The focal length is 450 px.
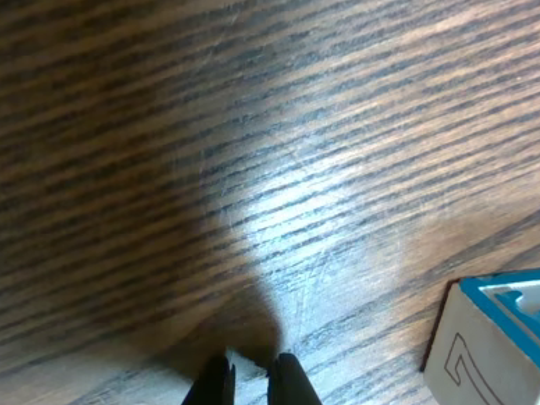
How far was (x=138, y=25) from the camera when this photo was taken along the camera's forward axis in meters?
0.062

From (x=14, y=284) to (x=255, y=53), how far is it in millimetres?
55

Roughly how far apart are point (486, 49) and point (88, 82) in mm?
64

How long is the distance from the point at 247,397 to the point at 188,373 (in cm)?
1.7

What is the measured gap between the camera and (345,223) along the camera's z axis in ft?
0.282

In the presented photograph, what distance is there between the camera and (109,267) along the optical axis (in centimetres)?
7.7

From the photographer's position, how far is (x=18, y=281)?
0.073 metres

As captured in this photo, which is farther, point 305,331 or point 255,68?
point 305,331

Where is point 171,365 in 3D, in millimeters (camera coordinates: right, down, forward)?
(-20, 33, 91)

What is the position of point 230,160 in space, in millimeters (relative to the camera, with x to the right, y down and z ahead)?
(-7, -7, 74)

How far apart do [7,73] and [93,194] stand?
0.068 feet

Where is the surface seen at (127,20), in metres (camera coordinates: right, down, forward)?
(-0.019, -0.025, 0.061)

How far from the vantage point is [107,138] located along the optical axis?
67mm

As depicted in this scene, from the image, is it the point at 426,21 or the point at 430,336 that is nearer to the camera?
the point at 426,21

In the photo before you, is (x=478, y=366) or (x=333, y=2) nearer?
(x=333, y=2)

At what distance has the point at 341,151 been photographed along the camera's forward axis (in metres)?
0.079

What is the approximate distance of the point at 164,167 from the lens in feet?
0.235

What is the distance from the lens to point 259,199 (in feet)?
0.259

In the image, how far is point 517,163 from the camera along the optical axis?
91mm

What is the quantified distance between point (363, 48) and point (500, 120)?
0.032 metres
